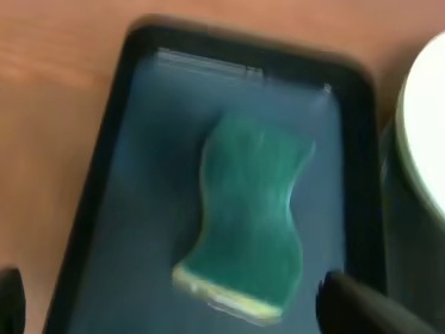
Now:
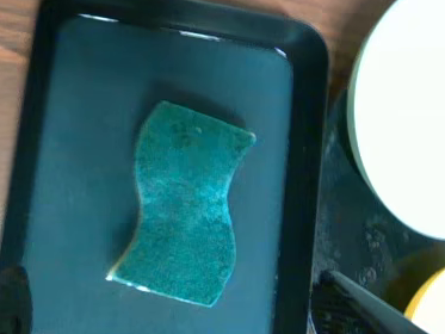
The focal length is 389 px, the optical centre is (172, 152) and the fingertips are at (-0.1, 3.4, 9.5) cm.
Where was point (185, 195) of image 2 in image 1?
[249, 197]
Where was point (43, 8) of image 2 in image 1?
[128, 42]
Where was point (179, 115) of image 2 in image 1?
[242, 125]
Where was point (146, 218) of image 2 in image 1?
[211, 219]
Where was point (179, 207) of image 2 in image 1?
[244, 209]
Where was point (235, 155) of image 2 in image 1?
[296, 163]
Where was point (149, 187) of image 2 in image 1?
[214, 190]
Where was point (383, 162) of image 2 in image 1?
out of view
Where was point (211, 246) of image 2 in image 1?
[278, 248]
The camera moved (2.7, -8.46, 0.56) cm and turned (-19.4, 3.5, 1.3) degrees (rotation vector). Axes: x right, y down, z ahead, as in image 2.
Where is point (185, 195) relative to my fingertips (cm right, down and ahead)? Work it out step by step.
Same point in image 1: (249, 197)
Lens distortion: small
Without the rotation = (249, 197) rotated by (19.4, -3.5, -1.3) degrees = (225, 62)
Disparity in y = 62 - 195 = -133 px
Pixels from centre = 62 - 152 = -90 px
Depth = (focal length * move down - pixels from centre * move ahead) / disparity = (389 * (-8.46) - (-90) * 0.56) / (-133) = (-3290.94 - (-50.4)) / (-133) = -3240.54 / (-133) = 24.4 cm
Right of the camera = (x - centre x) * depth / focal length = (185 - 172) * 24.4 / 389 = 0.8 cm
Down from the camera = (y - centre y) * depth / focal length = (195 - 152) * 24.4 / 389 = 2.7 cm
Offset = (right, down, depth) - fingertips = (0.8, 2.7, 24.4) - (-0.1, 3.4, 9.5) = (0.9, -0.7, 14.9) cm
Would the fingertips close on that exact spot? no
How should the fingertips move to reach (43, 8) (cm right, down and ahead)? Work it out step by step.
Same point in image 1: (128, 42)
Lens distortion: small
Without the rotation = (128, 42) rotated by (19.4, -3.5, -1.3) degrees = (89, -123)
Disparity in y = -123 - 8 = -131 px
Pixels from centre = -123 - 152 = -275 px
Depth = (focal length * move down - pixels from centre * move ahead) / disparity = (389 * (-8.46) - (-275) * 0.56) / (-131) = (-3290.94 - (-154)) / (-131) = -3136.94 / (-131) = 23.9 cm
Right of the camera = (x - centre x) * depth / focal length = (43 - 172) * 23.9 / 389 = -7.9 cm
Down from the camera = (y - centre y) * depth / focal length = (8 - 152) * 23.9 / 389 = -8.8 cm
Offset = (right, down, depth) - fingertips = (-7.9, -8.8, 23.9) - (-0.1, 3.4, 9.5) = (-7.8, -12.2, 14.4) cm
Would the fingertips close on that exact spot? no
